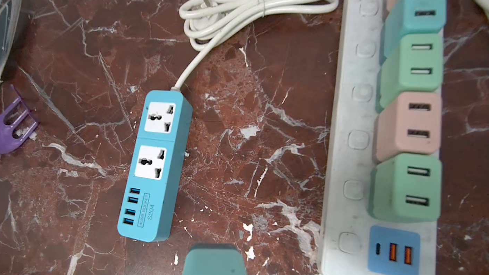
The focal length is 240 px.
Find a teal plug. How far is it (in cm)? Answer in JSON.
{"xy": [417, 15], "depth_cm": 17.3}
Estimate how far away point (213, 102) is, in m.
0.290
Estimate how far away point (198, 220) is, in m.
0.267
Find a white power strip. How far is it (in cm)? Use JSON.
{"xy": [348, 222], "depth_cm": 20.0}
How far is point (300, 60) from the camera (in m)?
0.270
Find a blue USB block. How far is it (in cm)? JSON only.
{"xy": [153, 183], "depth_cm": 25.6}
